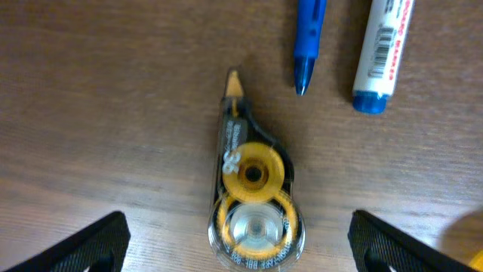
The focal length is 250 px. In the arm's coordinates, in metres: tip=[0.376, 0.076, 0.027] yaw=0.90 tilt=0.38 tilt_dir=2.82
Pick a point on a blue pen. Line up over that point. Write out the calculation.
Blue pen: at (311, 14)
Where the gripper would land: (245, 202)
Gap right in the picture ≈ 0.027 m
Gap up in the picture ≈ 0.085 m
Picture right, in the arm's axes = (cos(yaw), sin(yaw)) = (cos(0.90), sin(0.90)) = (0.622, 0.783)
Picture up, in the arm's axes = (-sin(yaw), cos(yaw)) = (-0.783, 0.622)
Move = gap right · picture right + gap up · picture up = 0.027 · (0.622, 0.783) + 0.085 · (-0.783, 0.622) = (-0.050, 0.074) m
New position = tip + move = (0.376, 0.076) + (-0.050, 0.074) = (0.326, 0.150) m
Length of the move = √((-0.050)² + 0.074²) = 0.089 m
Lined up to begin with (within 0.02 m)? 0.089 ≥ 0.02, so no
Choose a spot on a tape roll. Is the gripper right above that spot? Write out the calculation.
Tape roll: at (253, 176)
Where the gripper would land: (245, 202)
Gap right in the picture ≈ 0.004 m
Gap up in the picture ≈ 0.013 m
Picture right, in the arm's axes = (cos(yaw), sin(yaw)) = (cos(0.90), sin(0.90)) = (0.622, 0.783)
Picture up, in the arm's axes = (-sin(yaw), cos(yaw)) = (-0.783, 0.622)
Move = gap right · picture right + gap up · picture up = 0.004 · (0.622, 0.783) + 0.013 · (-0.783, 0.622) = (-0.008, 0.011) m
New position = tip + move = (0.376, 0.076) + (-0.008, 0.011) = (0.368, 0.087) m
Length of the move = √((-0.008)² + 0.011²) = 0.014 m
Lined up (within 0.02 m)? 0.014 < 0.02, so yes
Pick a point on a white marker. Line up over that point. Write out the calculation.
White marker: at (389, 17)
Where the gripper would land: (245, 202)
Gap right in the picture ≈ 0.059 m
Gap up in the picture ≈ 0.082 m
Picture right, in the arm's axes = (cos(yaw), sin(yaw)) = (cos(0.90), sin(0.90)) = (0.622, 0.783)
Picture up, in the arm's axes = (-sin(yaw), cos(yaw)) = (-0.783, 0.622)
Move = gap right · picture right + gap up · picture up = 0.059 · (0.622, 0.783) + 0.082 · (-0.783, 0.622) = (-0.028, 0.097) m
New position = tip + move = (0.376, 0.076) + (-0.028, 0.097) = (0.348, 0.173) m
Length of the move = √((-0.028)² + 0.097²) = 0.101 m
Lined up to begin with (within 0.02 m)? 0.101 ≥ 0.02, so no
